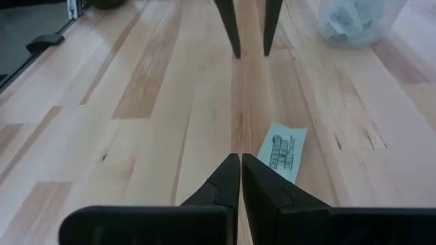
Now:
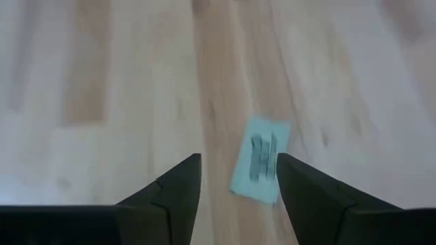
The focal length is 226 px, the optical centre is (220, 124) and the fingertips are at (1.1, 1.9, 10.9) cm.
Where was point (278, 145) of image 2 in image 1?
[296, 143]
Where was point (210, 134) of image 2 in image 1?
[236, 133]
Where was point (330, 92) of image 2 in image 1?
[343, 111]
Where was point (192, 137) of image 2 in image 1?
[220, 134]
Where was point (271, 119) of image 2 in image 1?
[290, 126]
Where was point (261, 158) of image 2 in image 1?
[280, 152]
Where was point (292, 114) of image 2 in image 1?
[309, 124]
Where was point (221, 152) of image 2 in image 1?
[244, 145]
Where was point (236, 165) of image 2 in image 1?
[256, 156]
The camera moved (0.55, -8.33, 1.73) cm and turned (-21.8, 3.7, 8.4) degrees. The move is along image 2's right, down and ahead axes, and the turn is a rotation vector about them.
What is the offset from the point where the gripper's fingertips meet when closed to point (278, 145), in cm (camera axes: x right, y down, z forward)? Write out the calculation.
In image 1: (296, 143)
Lens distortion: small
With the camera's turn undone = (296, 143) rotated by (21.8, -3.7, -8.4) degrees = (279, 45)
Disparity in y = 45 - 145 = -100 px
Pixels from centre = 45 - 124 = -79 px
Depth = (focal length * move down - pixels from centre * move ahead) / disparity = (226 * (-8.33) - (-79) * 1.73) / (-100) = (-1882.58 - (-136.67)) / (-100) = -1745.91 / (-100) = 17.5 cm
Right of the camera = (x - centre x) * depth / focal length = (278 - 220) * 17.5 / 226 = 4.5 cm
Down from the camera = (y - centre y) * depth / focal length = (145 - 124) * 17.5 / 226 = 1.6 cm
Offset = (right, down, depth) - fingertips = (4.5, 1.6, 17.5) - (1.1, 1.9, 10.9) = (3.4, -0.3, 6.6) cm
Between the fingers? no
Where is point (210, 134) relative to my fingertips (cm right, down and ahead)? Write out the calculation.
In image 1: (236, 133)
Lens distortion: small
With the camera's turn undone = (236, 133) rotated by (21.8, -3.7, -8.4) degrees = (216, 43)
Disparity in y = 43 - 134 = -91 px
Pixels from centre = 43 - 124 = -81 px
Depth = (focal length * move down - pixels from centre * move ahead) / disparity = (226 * (-8.33) - (-81) * 1.73) / (-91) = (-1882.58 - (-140.13)) / (-91) = -1742.45 / (-91) = 19.1 cm
Right of the camera = (x - centre x) * depth / focal length = (210 - 220) * 19.1 / 226 = -0.8 cm
Down from the camera = (y - centre y) * depth / focal length = (134 - 124) * 19.1 / 226 = 0.8 cm
Offset = (right, down, depth) - fingertips = (-0.8, 0.8, 19.1) - (1.1, 1.9, 10.9) = (-1.9, -1.1, 8.2) cm
Between the fingers? no
